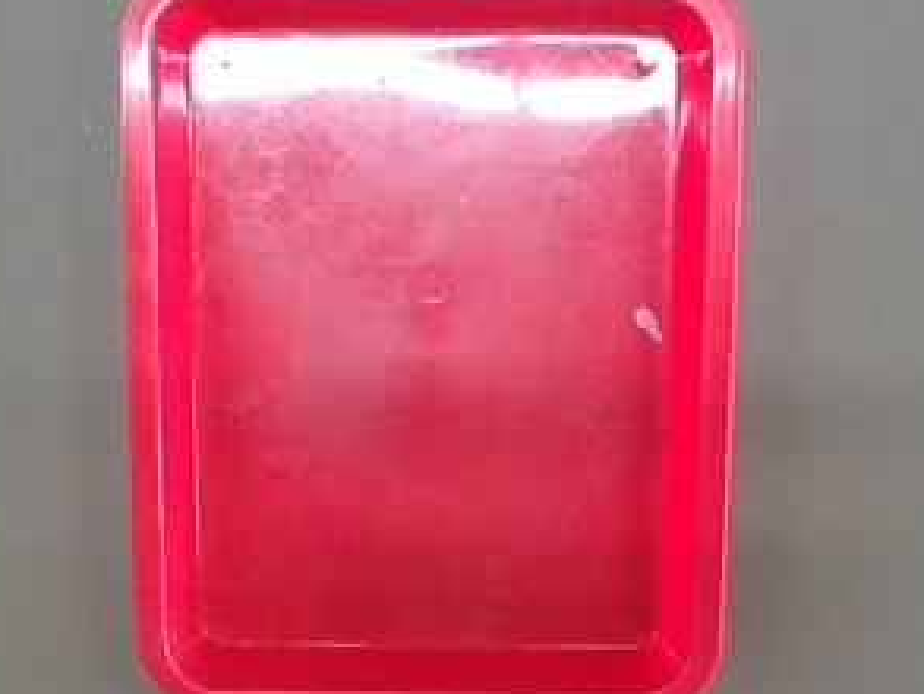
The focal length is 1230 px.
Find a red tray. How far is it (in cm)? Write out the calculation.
Location: (436, 194)
Edge pixels: (127, 337), (733, 343)
Apparent size = sqrt((733 - 127)^2 + (343 - 337)^2) = 606 px
Actual size ≈ 26.5 cm
Distance = focal length * actual size / apparent size = 1230 * 26.5 / 606 = 53.8 cm
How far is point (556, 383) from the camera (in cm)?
56.0
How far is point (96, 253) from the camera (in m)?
0.557
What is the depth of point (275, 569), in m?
0.574
